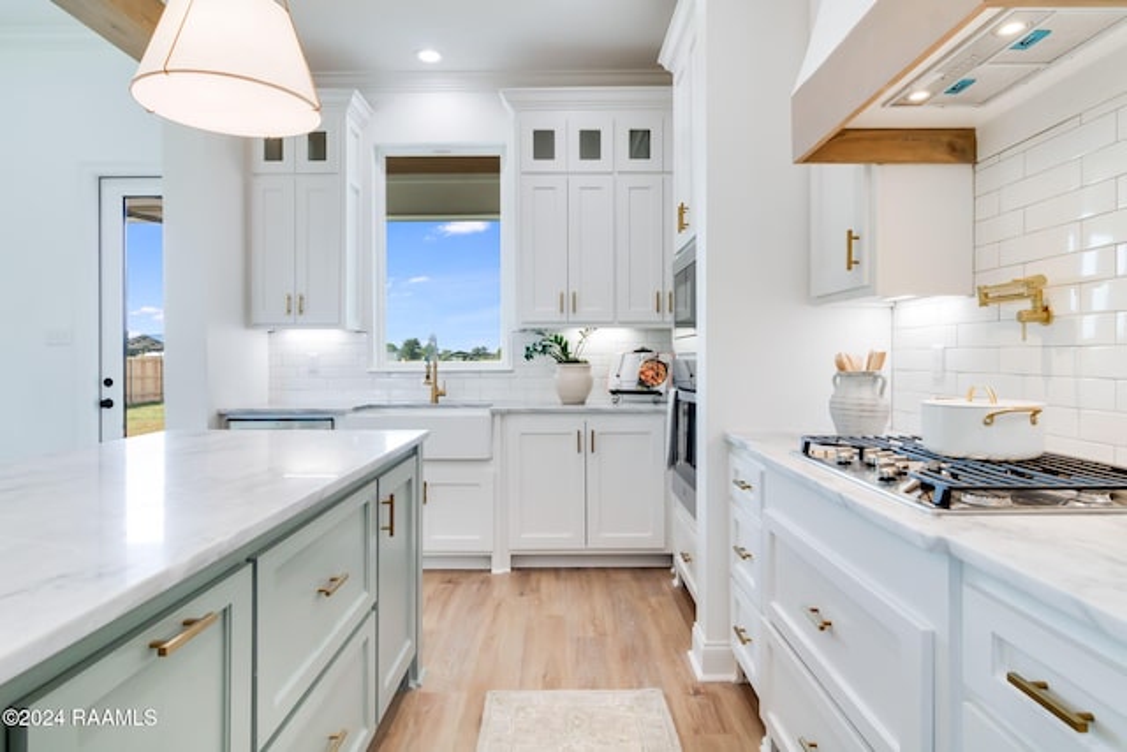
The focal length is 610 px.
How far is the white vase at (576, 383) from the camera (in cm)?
374.3
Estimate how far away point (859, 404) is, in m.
1.879
